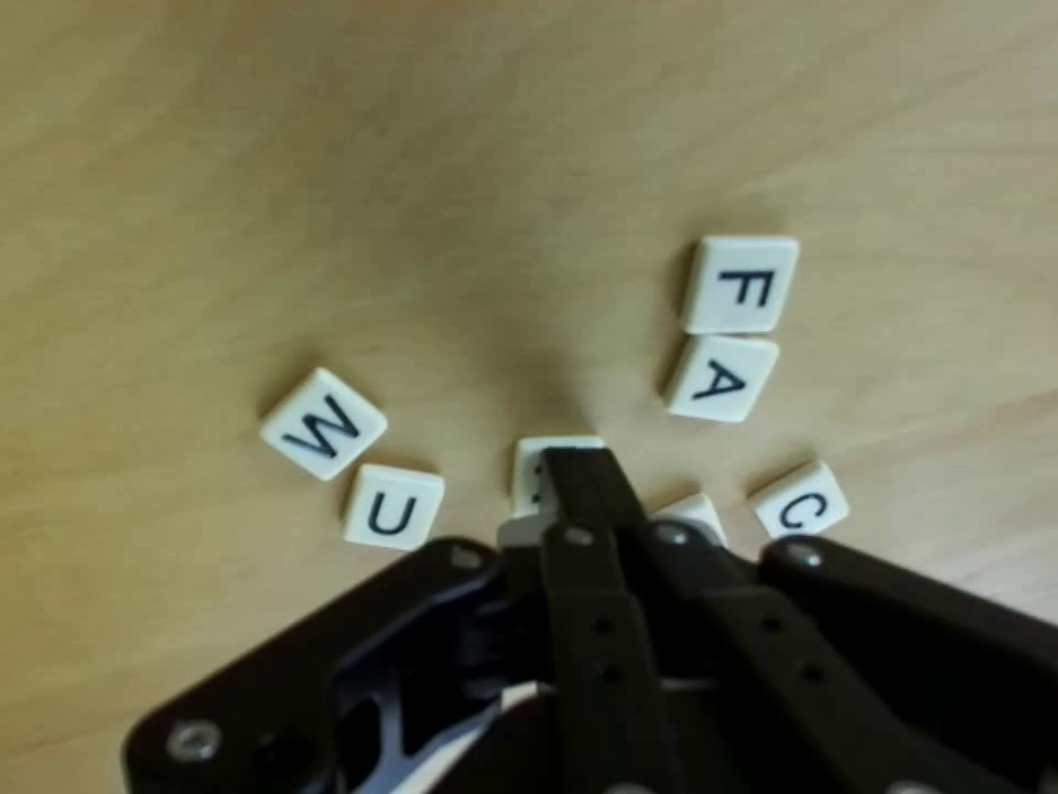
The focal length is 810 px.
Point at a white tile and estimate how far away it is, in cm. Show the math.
Location: (326, 422)
Edges: (290, 459), (356, 393)
Apparent size = √((356 - 290)² + (459 - 393)²) = 93 px
True size ≈ 1.9 cm
Distance = focal length × true size / apparent size = 810 × 1.9 / 93 = 16.5 cm
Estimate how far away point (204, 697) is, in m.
0.092
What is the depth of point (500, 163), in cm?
13.7
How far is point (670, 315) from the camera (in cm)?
15.8
